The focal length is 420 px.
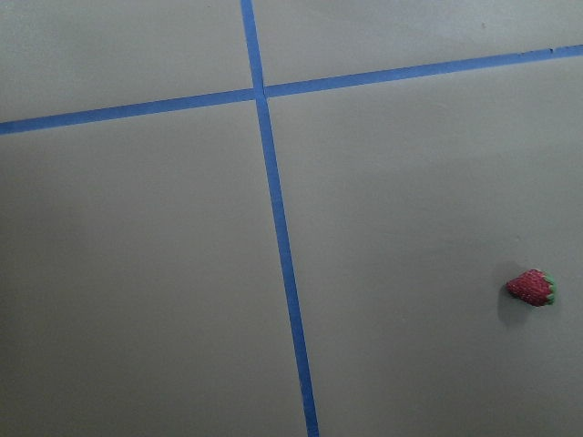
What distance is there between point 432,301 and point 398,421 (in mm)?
108

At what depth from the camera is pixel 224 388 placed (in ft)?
1.178

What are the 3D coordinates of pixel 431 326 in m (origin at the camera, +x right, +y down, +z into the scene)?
(0.122, 0.092, 0.370)

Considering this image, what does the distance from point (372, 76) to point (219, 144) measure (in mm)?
144

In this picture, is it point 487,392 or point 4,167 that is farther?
point 487,392

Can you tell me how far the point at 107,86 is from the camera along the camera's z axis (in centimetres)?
35.5

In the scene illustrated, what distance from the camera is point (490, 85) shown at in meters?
0.375

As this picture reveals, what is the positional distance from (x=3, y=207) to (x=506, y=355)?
1.474 ft

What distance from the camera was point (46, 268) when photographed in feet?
1.151

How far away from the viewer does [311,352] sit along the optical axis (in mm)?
364

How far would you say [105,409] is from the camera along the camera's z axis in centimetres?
35.3

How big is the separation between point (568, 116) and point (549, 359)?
8.62 inches

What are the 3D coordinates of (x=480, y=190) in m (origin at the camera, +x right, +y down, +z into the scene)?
(0.166, -0.027, 0.374)

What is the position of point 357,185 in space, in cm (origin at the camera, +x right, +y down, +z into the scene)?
(5.7, -3.1, 36.7)

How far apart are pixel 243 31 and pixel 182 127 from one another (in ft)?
0.321

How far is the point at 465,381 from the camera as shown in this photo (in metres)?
0.372

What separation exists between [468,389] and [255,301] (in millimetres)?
203

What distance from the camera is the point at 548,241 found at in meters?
0.378

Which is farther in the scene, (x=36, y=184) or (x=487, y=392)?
(x=487, y=392)

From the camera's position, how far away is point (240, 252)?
14.20 inches
